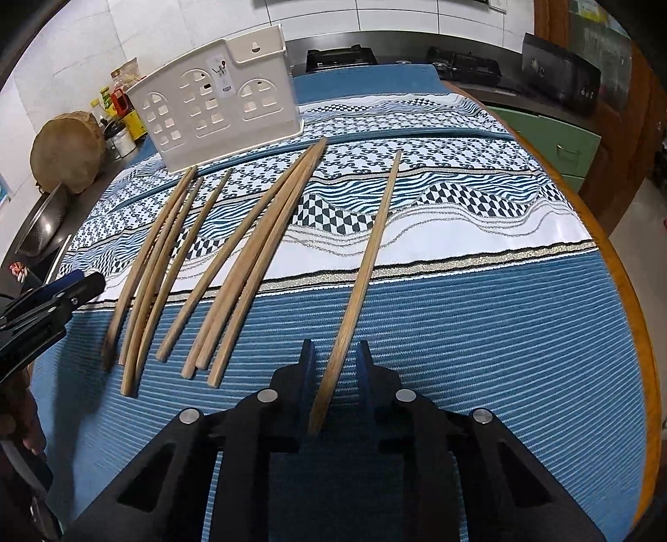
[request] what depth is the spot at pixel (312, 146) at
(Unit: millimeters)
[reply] The spot at pixel (312, 146) sits about 235 mm away.
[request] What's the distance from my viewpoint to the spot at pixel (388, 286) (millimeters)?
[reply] Maybe 147 mm.
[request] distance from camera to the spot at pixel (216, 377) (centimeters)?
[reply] Its depth is about 12.7 cm.
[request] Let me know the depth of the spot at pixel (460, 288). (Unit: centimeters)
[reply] It's about 13.9 cm away.
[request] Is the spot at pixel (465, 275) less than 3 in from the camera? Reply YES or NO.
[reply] NO
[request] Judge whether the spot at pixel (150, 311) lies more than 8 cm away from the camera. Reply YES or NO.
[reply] YES
